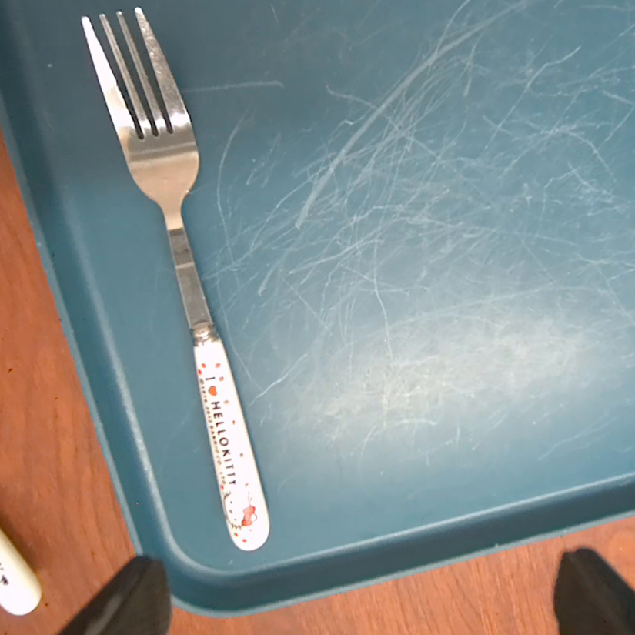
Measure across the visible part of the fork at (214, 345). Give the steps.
True size ≈ 17.8 cm
Opposite edges: (117, 11), (269, 532)
Size in the image = √((269 - 117)² + (532 - 11)²) = 543 px
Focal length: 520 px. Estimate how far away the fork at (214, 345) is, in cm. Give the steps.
Distance = focal length × true size / size in the image = 520 × 17.8 / 543 = 17.0 cm
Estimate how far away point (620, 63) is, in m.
0.187
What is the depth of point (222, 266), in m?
0.182
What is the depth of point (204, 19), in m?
0.162
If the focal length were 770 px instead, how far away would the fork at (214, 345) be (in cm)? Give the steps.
Distance = focal length × true size / size in the image = 770 × 17.8 / 543 = 25.2 cm
